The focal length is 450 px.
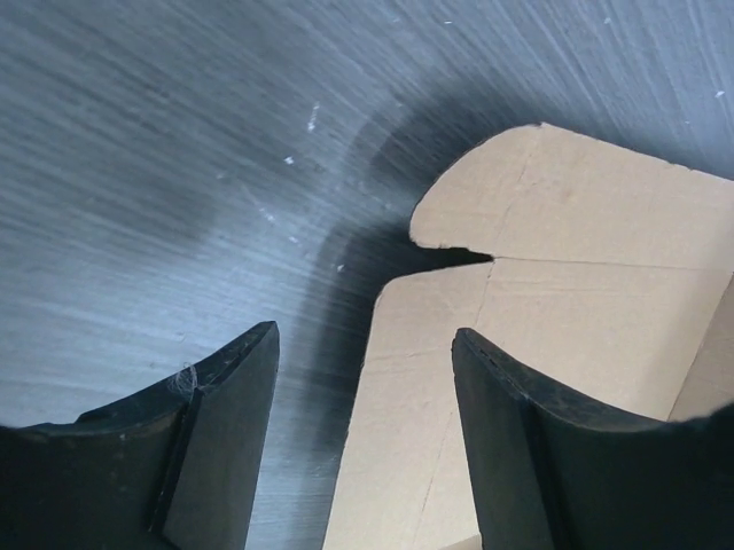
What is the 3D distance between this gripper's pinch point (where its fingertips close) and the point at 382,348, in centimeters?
6.1

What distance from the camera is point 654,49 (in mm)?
228

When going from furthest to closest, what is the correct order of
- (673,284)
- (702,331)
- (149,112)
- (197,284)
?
(702,331)
(673,284)
(197,284)
(149,112)

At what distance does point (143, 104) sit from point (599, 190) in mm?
206

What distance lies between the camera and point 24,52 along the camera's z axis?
115mm

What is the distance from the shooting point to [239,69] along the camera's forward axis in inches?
5.57

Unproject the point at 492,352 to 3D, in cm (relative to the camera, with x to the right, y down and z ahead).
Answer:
(3.2, 1.9, 11.6)

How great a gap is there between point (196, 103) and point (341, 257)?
85mm

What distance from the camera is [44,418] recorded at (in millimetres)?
169

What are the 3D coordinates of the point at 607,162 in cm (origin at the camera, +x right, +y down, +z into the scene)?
(11.7, -5.6, 21.8)

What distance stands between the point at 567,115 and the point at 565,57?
0.03 metres

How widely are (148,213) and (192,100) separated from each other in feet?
0.13

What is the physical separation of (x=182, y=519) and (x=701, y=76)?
331 millimetres

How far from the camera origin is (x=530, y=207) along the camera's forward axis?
0.694 ft

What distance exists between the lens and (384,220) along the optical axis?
0.657 feet

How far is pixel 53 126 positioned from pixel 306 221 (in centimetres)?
8.8

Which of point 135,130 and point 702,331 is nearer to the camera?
point 135,130

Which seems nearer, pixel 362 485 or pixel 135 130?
pixel 135 130

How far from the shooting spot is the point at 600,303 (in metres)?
0.27

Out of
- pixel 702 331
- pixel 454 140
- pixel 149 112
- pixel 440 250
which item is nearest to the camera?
pixel 149 112

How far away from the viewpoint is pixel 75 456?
0.05 metres

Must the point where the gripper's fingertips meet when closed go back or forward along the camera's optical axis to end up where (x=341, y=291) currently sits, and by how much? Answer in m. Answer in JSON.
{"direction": "forward", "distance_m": 0.059}

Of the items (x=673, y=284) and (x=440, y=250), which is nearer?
(x=440, y=250)

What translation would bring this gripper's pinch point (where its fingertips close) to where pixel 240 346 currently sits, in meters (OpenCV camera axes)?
(-0.031, 0.001, -0.031)

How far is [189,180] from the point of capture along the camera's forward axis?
0.15 m

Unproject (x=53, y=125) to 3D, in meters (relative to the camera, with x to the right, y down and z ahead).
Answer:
(-0.089, -0.043, 0.126)

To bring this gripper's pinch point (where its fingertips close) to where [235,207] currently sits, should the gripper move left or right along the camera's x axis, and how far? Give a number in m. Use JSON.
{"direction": "left", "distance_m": 0.046}
